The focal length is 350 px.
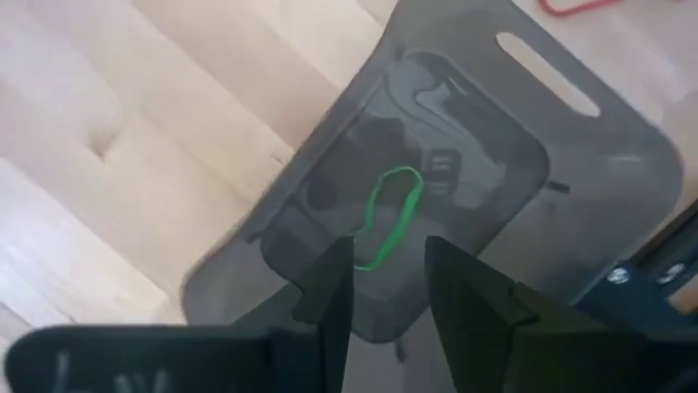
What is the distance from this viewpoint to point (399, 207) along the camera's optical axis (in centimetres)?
22.7

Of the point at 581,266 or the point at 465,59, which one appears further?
the point at 581,266

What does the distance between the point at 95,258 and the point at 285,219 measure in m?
0.142

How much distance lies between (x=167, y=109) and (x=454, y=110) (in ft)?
0.598

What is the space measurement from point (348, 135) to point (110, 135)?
15.9 cm

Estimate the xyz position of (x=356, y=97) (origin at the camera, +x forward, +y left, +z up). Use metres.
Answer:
(0.217, -0.005, 0.058)

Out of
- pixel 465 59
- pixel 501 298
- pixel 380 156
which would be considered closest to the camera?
pixel 501 298

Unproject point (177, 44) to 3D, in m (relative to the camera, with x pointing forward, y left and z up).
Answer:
(0.221, 0.107, 0.093)

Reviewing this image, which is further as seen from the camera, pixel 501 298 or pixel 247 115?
pixel 247 115

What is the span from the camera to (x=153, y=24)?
22.0 centimetres

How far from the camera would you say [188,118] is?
0.748ft

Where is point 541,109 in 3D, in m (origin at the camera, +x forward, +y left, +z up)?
(0.186, -0.102, 0.044)

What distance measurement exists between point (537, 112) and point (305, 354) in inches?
7.48

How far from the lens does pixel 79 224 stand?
0.808 ft

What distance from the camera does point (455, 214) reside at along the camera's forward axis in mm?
225

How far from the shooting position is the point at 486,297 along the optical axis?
0.067 meters

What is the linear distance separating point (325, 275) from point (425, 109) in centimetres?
16.4

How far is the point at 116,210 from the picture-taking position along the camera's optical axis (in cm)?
24.2

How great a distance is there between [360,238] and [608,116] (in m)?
0.146

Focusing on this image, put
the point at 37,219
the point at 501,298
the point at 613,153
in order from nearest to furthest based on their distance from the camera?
the point at 501,298
the point at 613,153
the point at 37,219

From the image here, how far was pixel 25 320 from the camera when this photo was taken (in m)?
0.263

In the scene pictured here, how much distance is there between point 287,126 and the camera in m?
0.224
